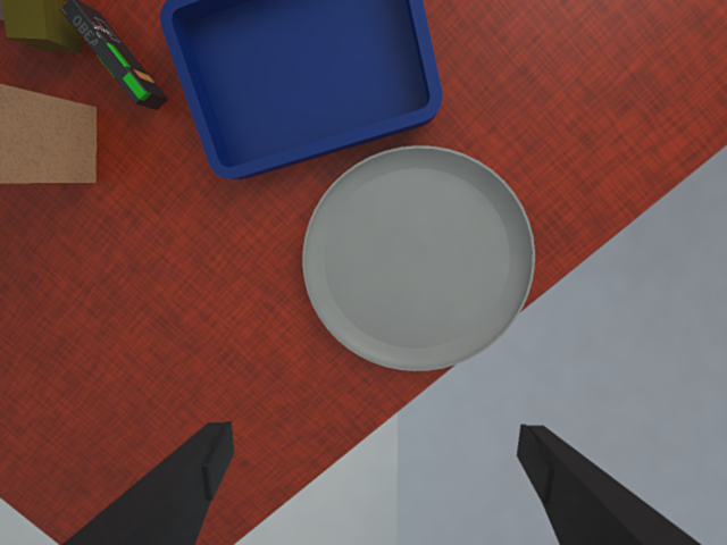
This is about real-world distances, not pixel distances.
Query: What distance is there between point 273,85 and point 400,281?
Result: 13.5 centimeters
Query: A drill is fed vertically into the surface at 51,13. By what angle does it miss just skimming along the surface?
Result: 0°
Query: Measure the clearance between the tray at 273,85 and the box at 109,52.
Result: 1.9 centimeters
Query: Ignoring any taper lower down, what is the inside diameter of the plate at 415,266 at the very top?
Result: 13.3 centimeters
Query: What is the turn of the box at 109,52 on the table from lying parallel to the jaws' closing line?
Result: 52°
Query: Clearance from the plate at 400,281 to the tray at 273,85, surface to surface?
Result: 0.8 centimeters
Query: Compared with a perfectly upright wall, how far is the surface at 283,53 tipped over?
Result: 90°
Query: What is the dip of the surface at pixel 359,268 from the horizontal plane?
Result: 0°
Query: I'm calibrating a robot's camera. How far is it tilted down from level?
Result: 75°
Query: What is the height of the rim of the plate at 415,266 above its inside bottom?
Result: 0.8 centimeters
